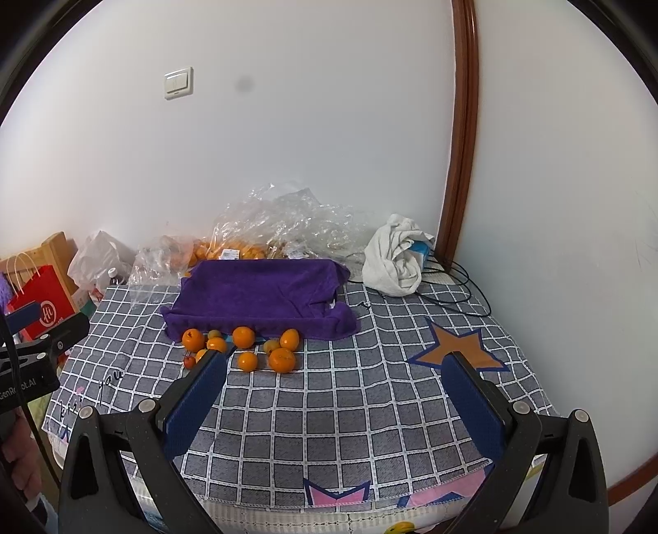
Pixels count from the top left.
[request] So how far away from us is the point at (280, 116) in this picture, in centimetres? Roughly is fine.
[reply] That's 55 cm.
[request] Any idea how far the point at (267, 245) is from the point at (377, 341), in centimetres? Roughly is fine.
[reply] Straight line: 40 cm.
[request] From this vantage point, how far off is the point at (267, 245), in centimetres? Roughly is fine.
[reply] That's 66 cm.
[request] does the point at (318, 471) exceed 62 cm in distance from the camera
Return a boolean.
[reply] false
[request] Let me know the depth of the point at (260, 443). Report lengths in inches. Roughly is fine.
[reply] Looks like 11 in.
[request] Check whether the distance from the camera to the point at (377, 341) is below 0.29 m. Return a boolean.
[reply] false
